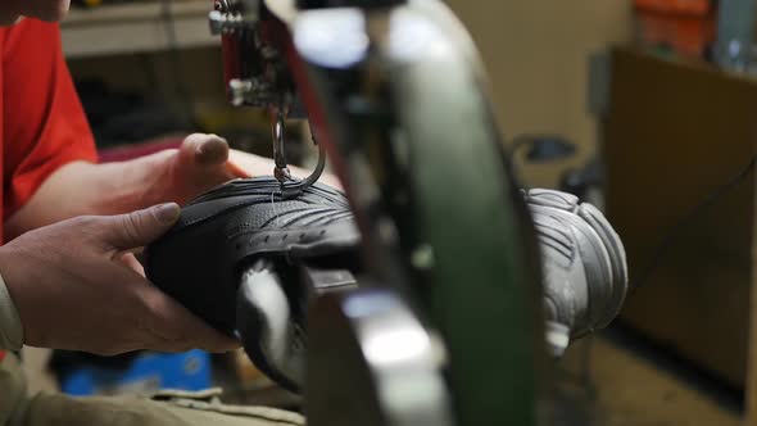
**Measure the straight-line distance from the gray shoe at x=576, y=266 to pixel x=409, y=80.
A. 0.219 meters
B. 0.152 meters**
A.

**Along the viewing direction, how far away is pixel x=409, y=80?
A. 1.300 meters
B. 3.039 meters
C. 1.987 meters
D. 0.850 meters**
D.

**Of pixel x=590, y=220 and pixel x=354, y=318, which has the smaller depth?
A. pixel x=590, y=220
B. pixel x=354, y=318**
B.

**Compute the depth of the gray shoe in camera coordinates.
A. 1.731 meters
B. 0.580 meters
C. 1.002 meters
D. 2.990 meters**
C.

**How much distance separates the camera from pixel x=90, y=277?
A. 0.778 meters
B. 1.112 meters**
B.

